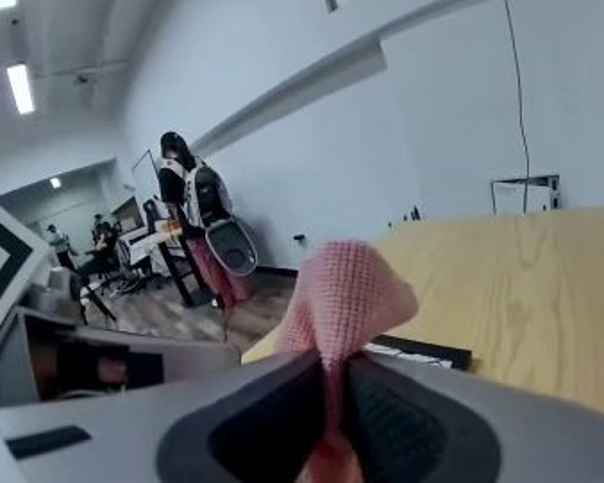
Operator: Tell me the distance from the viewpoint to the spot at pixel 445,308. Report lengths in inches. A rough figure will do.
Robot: About 13 in
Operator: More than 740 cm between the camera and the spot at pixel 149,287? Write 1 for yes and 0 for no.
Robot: 0
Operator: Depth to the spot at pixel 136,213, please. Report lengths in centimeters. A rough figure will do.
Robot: About 512 cm
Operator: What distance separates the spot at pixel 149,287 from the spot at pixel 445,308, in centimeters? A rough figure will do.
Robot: About 454 cm
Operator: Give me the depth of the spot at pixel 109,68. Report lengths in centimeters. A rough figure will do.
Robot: About 320 cm
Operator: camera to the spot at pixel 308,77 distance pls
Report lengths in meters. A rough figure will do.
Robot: About 1.50 m
